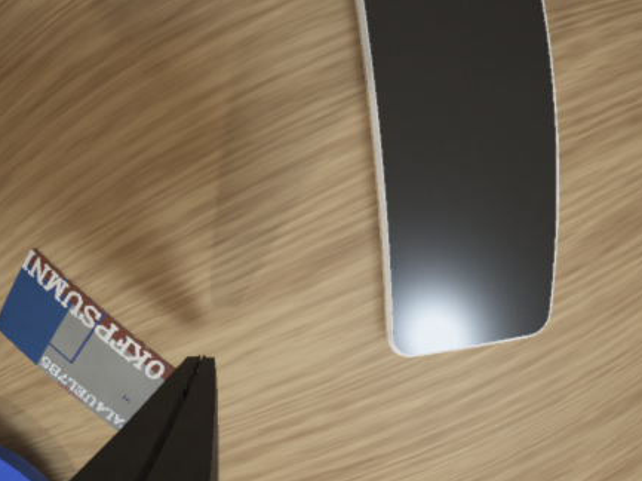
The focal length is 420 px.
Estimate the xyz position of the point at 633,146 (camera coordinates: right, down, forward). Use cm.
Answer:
(13.7, -4.2, 14.5)

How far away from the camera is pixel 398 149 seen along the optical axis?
13.6 cm

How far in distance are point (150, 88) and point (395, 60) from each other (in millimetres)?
86

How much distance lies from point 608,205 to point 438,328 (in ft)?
0.31

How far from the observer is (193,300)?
0.16m

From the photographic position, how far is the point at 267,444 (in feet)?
0.58

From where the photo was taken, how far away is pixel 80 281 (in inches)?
6.01

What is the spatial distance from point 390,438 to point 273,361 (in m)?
0.07

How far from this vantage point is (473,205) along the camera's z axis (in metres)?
0.14

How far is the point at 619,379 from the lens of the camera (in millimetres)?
176

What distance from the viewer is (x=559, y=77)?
13.8cm

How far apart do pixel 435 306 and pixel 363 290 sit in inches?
1.09

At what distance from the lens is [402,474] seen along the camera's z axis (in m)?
0.18

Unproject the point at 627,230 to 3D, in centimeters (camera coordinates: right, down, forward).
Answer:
(13.9, -0.6, 15.5)
